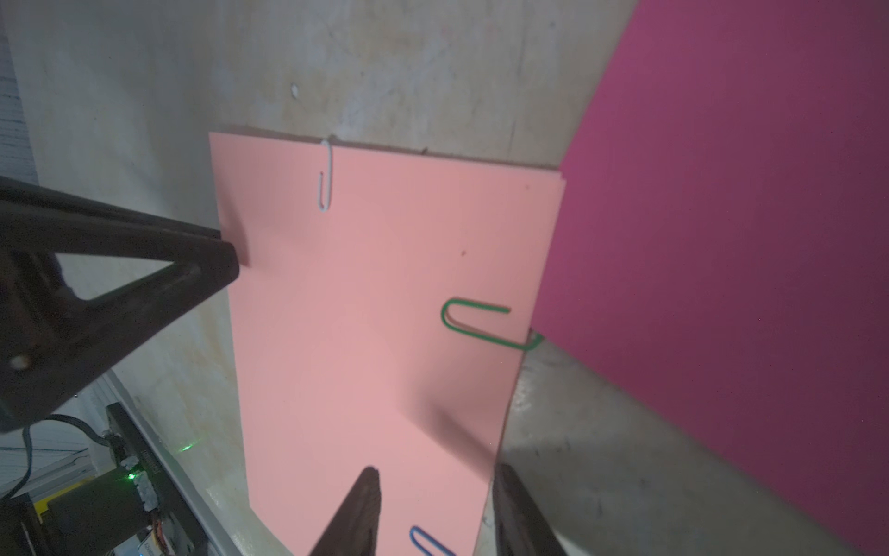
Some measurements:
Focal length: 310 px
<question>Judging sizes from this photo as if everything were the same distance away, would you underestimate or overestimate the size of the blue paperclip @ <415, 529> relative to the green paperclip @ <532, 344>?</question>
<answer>underestimate</answer>
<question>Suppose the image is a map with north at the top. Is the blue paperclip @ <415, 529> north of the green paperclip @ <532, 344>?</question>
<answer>no</answer>
